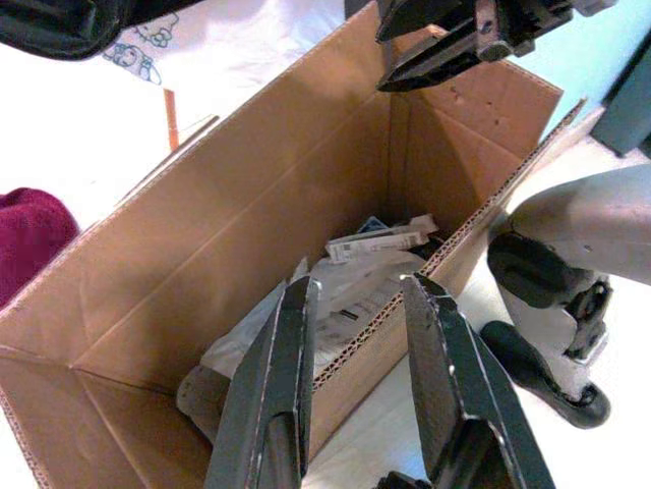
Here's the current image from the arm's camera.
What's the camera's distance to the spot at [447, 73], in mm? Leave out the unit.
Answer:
280
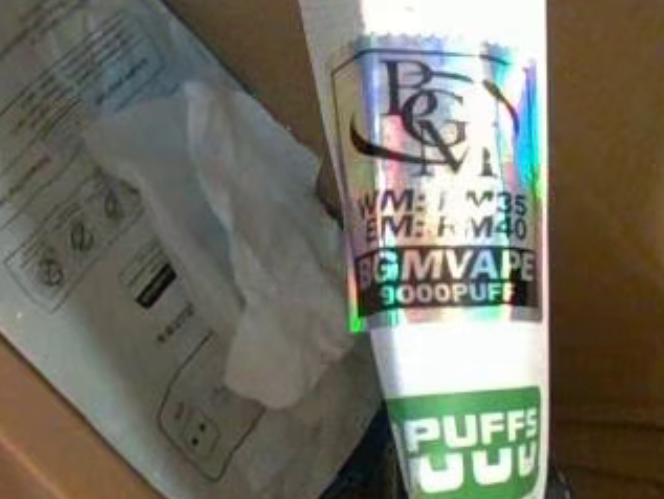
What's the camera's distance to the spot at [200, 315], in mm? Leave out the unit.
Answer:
380
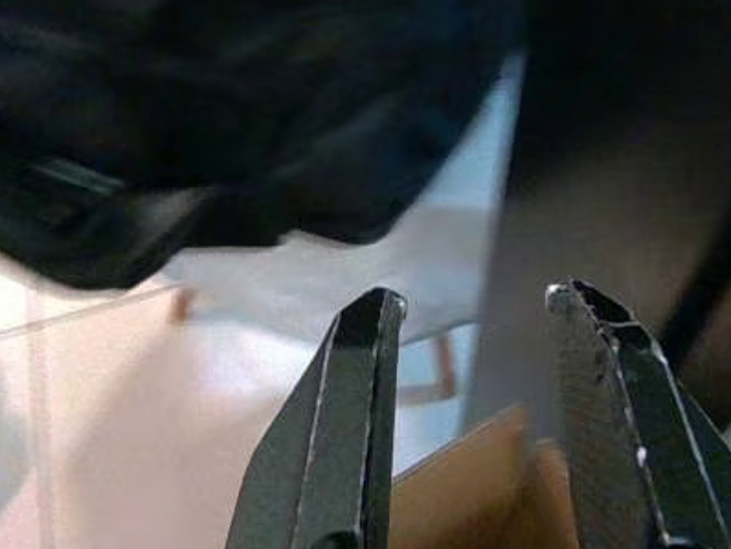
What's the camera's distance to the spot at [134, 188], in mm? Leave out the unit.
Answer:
491
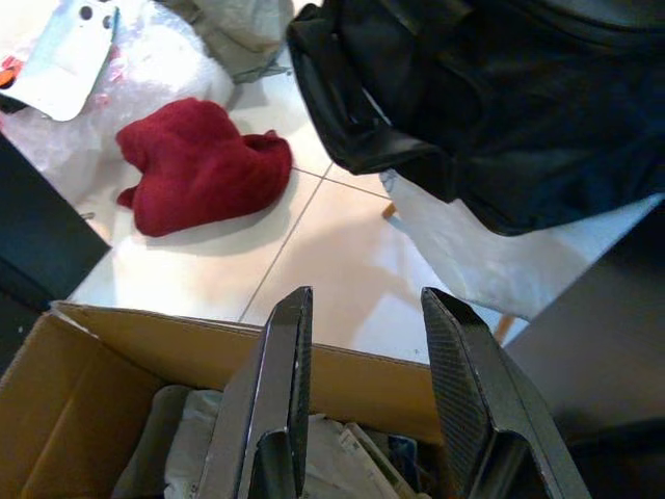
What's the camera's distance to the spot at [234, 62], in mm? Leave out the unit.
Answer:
1076
